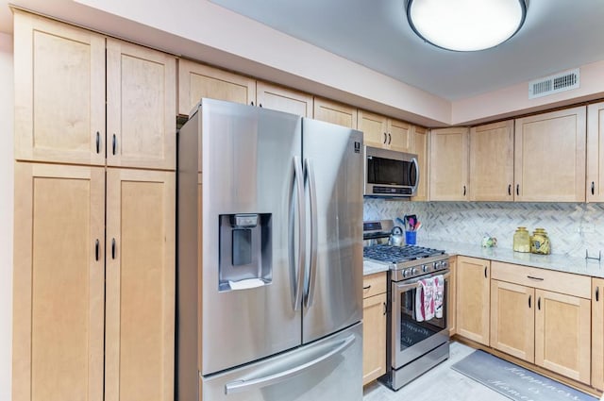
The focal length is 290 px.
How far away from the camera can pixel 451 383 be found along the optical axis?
232 centimetres

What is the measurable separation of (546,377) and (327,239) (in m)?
2.34

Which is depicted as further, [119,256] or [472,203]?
[472,203]

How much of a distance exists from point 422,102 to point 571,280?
1826mm

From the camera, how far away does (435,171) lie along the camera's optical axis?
3156 millimetres

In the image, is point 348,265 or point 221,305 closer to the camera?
point 221,305

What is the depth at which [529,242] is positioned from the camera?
9.43 ft

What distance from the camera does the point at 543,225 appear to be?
2.85 m

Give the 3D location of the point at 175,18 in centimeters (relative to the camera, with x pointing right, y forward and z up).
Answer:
(-62, 142, 88)

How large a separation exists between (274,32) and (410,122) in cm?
174

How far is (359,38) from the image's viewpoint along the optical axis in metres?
1.85

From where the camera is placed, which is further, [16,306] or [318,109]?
[318,109]

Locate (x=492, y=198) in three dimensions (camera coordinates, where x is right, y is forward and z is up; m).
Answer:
(1.89, 2.92, 0.02)

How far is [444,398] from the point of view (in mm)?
2154

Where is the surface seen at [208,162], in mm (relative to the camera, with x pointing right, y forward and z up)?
(-390, 1221, 157)

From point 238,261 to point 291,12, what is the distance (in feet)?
4.43

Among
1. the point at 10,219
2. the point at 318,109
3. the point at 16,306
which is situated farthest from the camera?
the point at 318,109

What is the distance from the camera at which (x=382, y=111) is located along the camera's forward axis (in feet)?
8.56

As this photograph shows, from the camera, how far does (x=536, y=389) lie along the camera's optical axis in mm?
2238

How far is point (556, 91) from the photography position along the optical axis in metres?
2.32

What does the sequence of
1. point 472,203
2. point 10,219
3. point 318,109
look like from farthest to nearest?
1. point 472,203
2. point 318,109
3. point 10,219

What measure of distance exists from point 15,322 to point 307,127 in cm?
152

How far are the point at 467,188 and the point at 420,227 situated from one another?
749mm
